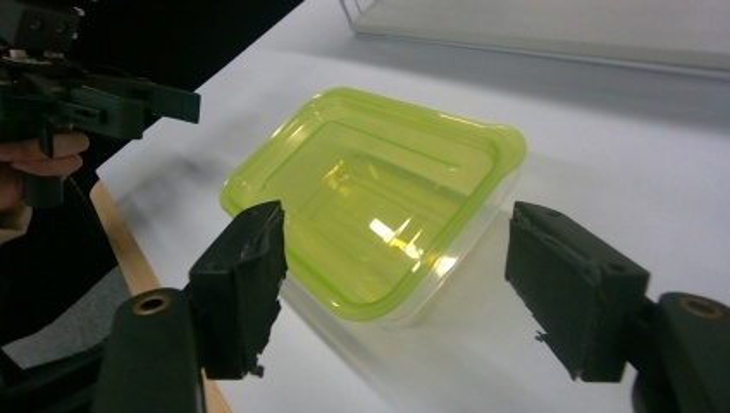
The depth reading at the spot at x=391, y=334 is 19 centimeters.
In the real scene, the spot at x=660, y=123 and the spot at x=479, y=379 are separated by 17 centimeters, point to point.
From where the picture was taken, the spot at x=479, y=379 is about 16 centimeters away.
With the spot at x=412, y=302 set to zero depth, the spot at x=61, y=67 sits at 7 centimeters.
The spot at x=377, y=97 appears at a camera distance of 23 centimeters.
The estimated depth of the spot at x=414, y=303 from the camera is 19 centimeters.
